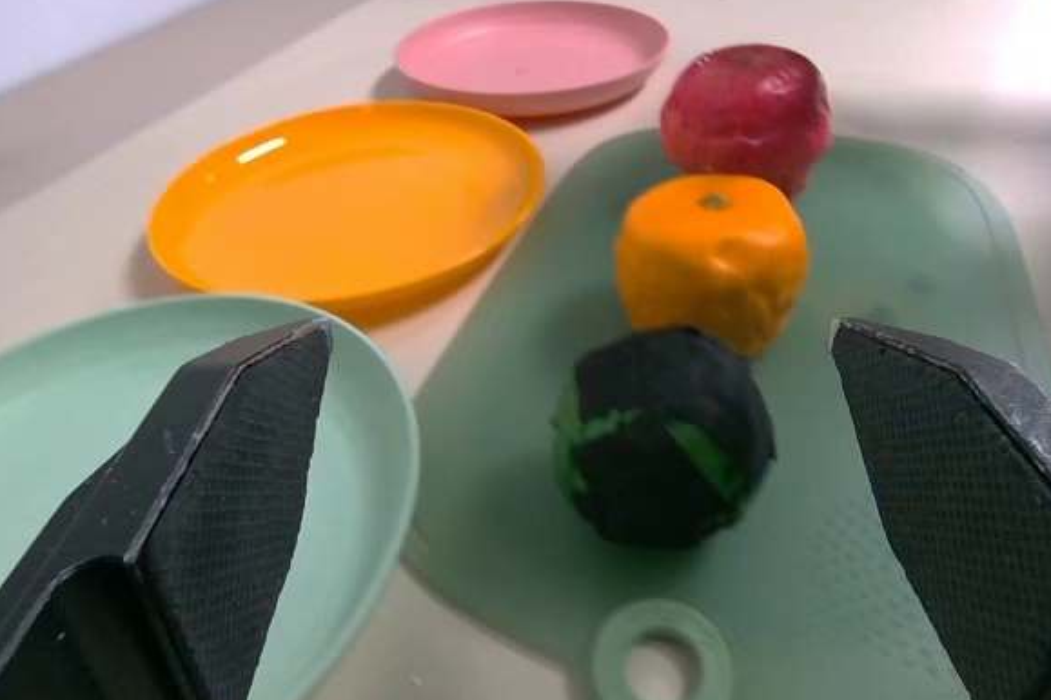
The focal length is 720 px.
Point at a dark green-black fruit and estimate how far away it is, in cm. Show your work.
Position in the image: (663, 425)
Edge pixels: (555, 444), (773, 432)
Size in pixels = √((773 − 555)² + (444 − 432)²) = 218 px
True size ≈ 5.6 cm
Distance = focal length × true size ÷ size in pixels = 720 × 5.6 ÷ 218 = 18.5 cm
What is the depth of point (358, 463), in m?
0.23
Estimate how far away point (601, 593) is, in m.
0.19
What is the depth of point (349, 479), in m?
0.22
